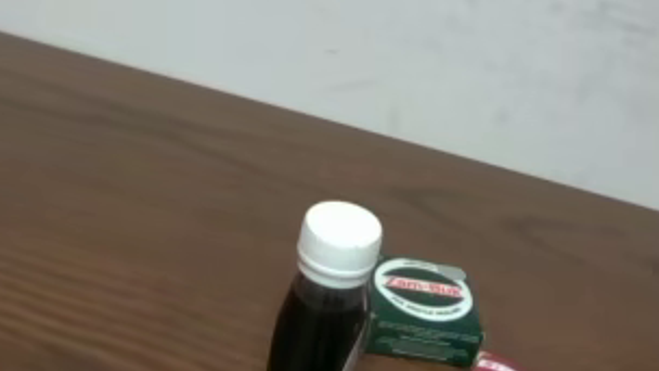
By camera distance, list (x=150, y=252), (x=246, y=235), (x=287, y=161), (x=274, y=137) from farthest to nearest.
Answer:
(x=274, y=137), (x=287, y=161), (x=246, y=235), (x=150, y=252)

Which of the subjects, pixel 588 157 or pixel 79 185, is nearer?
pixel 79 185

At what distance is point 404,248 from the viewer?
470 mm

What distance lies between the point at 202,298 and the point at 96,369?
7.5 centimetres

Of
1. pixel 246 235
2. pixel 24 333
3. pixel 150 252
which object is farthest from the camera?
pixel 246 235

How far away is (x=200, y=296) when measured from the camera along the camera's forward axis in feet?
1.27

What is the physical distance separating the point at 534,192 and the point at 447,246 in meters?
0.14

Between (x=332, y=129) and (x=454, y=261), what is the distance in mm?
199

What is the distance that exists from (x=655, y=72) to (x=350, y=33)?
25.0cm

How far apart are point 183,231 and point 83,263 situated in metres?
0.07

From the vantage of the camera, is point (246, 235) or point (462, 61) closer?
point (246, 235)

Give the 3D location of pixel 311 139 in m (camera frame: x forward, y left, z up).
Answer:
(0.593, 0.014, 0.037)

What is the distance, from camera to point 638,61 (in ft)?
1.82

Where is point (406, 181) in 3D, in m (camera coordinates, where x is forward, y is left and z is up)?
(0.561, -0.062, 0.003)

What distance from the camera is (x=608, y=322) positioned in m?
0.44

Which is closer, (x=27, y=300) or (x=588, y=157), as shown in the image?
(x=27, y=300)

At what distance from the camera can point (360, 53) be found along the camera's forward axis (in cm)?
60.4

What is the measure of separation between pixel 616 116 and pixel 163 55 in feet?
1.29

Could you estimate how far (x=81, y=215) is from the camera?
0.44 m

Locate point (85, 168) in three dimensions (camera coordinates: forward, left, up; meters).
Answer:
(0.487, 0.162, 0.011)

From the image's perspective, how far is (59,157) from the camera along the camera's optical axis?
0.49 m

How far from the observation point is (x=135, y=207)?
0.45 m

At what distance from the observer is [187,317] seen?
1.213 feet
